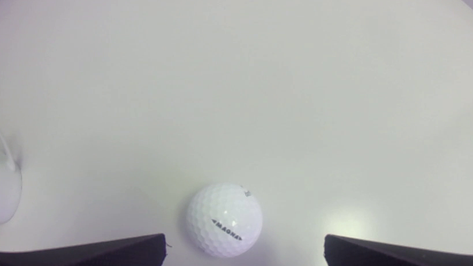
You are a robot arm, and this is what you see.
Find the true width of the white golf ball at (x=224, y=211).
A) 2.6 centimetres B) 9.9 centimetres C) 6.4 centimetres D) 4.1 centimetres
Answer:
D
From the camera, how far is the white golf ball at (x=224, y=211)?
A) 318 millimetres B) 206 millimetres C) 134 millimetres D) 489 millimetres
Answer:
C
